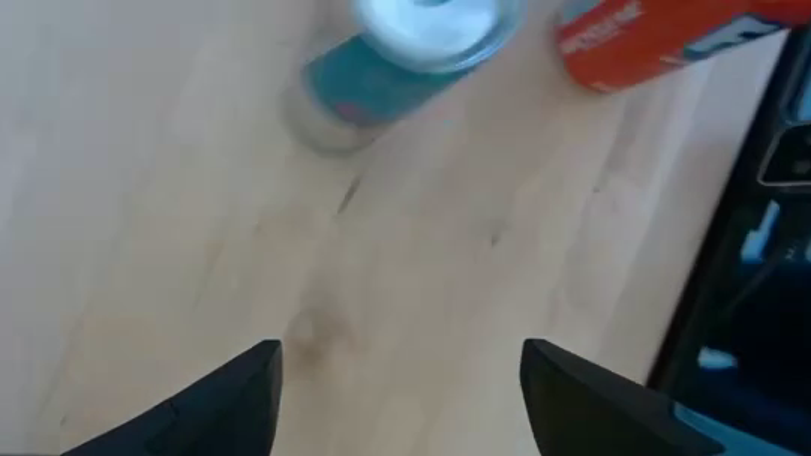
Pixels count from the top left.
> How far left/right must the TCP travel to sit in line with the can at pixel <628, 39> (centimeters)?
Right: 12.5 cm
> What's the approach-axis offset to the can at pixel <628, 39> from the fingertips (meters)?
0.164 m
